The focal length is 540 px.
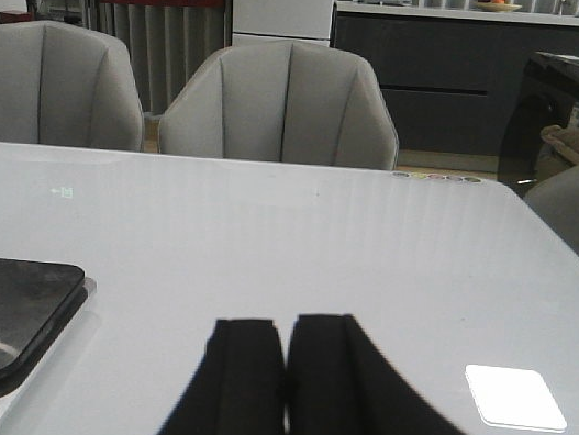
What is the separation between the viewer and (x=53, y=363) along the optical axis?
0.39 meters

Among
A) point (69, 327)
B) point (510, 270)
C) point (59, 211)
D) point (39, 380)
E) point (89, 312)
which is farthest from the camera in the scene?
point (59, 211)

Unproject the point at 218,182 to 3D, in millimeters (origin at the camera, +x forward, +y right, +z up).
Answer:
(776, -103, 50)

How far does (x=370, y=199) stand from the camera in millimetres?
755

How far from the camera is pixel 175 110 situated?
3.562ft

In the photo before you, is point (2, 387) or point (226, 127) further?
point (226, 127)

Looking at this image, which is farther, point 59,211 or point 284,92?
point 284,92

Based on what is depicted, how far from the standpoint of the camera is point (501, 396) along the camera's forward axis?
1.320 feet

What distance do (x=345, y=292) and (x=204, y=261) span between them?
0.483 ft

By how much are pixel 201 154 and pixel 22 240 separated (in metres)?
0.58

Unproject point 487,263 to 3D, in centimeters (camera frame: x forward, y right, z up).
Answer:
(60.0, 21.5, -5.0)

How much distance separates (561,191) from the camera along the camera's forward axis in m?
0.76

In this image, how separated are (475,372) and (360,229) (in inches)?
10.48

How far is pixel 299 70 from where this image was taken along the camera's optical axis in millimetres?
1154

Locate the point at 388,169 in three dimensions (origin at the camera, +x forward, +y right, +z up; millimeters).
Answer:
(1032, 187, 91)

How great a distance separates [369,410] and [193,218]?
0.59 metres

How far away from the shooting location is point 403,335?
462 millimetres

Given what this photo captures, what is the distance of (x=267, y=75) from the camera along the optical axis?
1.16 m

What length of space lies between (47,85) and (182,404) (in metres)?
1.22

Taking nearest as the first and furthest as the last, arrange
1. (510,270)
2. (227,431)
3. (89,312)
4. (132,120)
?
(227,431), (89,312), (510,270), (132,120)

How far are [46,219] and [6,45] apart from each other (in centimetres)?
69.9

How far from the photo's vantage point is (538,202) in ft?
2.54

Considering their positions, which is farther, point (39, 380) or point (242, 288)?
point (242, 288)
